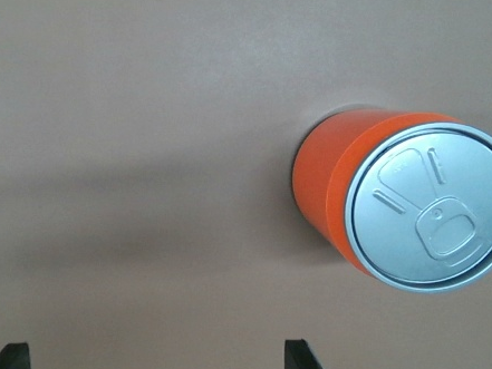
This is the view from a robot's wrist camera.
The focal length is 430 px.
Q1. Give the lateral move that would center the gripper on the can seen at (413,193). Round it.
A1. 23 cm to the right

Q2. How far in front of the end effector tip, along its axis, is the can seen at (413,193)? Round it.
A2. approx. 24 cm

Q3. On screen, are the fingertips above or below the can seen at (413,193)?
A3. below

